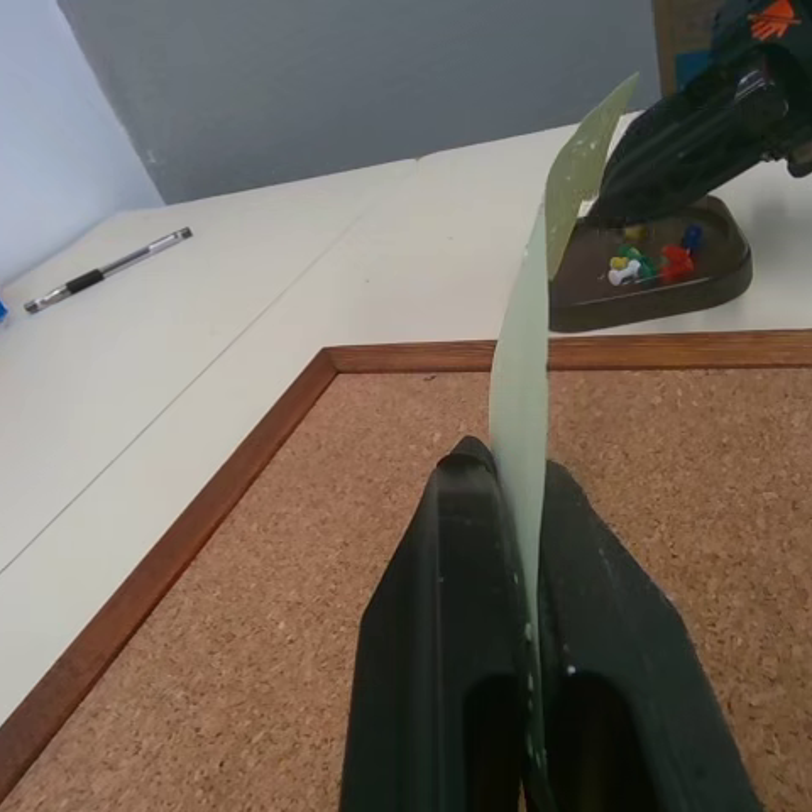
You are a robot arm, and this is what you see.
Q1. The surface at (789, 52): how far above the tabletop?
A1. ~8.5 centimetres

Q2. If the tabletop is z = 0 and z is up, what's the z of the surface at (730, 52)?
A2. ~8.8 centimetres

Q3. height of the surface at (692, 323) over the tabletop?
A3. ~0.0 centimetres

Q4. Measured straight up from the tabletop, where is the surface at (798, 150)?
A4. ~5.1 centimetres

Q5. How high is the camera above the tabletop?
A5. ~14.7 centimetres

